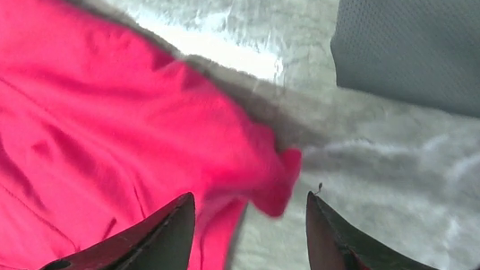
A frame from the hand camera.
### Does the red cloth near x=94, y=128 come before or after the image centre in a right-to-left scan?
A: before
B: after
B

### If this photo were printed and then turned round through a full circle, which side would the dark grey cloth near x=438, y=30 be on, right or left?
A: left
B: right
B

